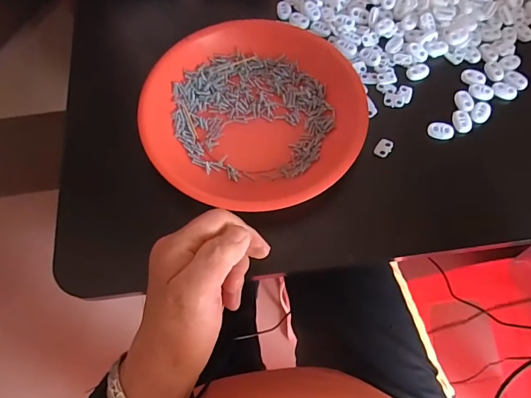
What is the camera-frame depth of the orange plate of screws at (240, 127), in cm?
35.2
